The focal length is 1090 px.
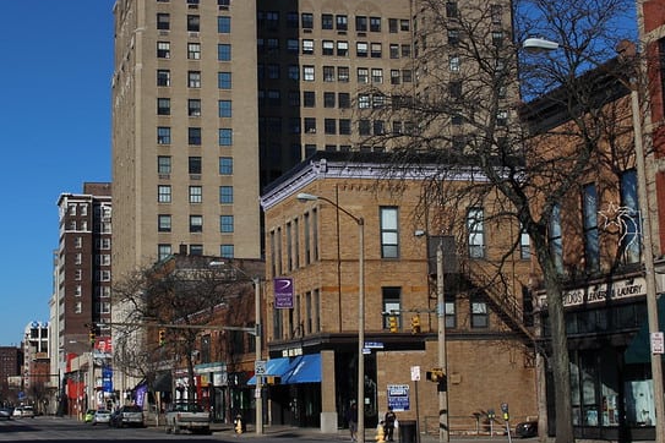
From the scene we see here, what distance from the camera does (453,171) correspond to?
35267 millimetres

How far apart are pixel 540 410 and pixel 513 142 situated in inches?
522

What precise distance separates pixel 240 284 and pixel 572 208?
130 ft

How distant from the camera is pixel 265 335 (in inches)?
2692

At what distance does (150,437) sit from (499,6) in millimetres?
33971

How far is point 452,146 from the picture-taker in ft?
112

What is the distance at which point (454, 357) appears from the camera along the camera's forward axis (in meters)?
57.9

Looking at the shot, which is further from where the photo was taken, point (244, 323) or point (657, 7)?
point (244, 323)

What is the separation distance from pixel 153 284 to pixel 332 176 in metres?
25.2

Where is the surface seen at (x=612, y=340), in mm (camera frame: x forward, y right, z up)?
(36381, 9175, -3904)

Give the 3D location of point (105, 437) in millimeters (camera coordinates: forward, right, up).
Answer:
(58819, -12284, -11726)

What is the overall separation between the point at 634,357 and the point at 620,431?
503 centimetres

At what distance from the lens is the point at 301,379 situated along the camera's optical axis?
192 feet

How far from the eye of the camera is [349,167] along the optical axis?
5798 cm

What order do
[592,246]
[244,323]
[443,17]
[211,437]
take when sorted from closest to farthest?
1. [443,17]
2. [592,246]
3. [211,437]
4. [244,323]

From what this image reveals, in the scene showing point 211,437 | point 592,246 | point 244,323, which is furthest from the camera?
point 244,323

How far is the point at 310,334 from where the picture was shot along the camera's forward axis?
59.6 m

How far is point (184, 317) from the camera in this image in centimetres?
7665

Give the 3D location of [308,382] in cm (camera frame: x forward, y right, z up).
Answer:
(5971, -135, -878)

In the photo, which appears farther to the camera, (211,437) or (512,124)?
(211,437)

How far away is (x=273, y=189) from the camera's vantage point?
66.2m

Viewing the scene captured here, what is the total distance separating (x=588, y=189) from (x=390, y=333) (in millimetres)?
21288

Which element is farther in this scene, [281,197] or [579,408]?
[281,197]
